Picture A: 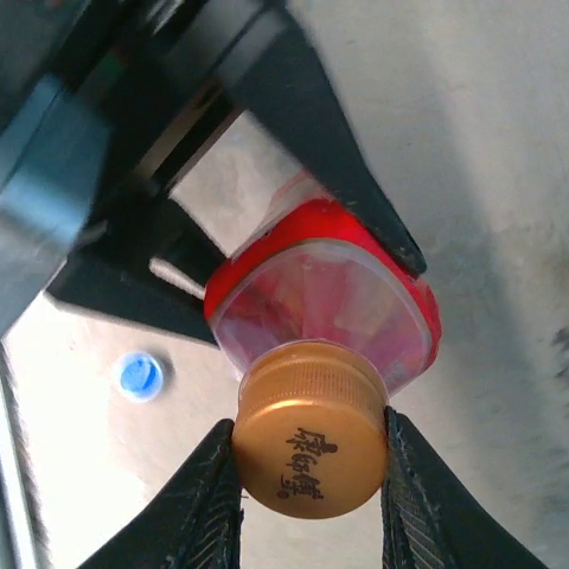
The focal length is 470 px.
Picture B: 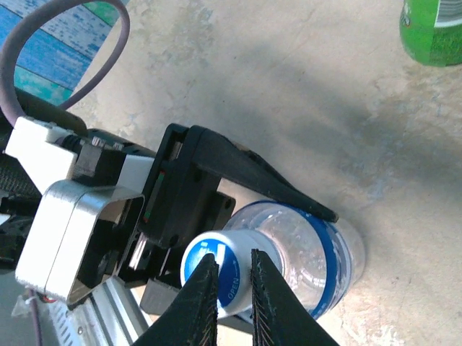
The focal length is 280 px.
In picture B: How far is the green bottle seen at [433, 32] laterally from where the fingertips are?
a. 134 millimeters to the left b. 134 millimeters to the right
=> b
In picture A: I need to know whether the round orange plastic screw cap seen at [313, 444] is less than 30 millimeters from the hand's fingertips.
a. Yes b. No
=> a
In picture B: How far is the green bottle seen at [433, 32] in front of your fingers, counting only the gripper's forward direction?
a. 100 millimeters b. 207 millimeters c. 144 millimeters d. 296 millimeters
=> c
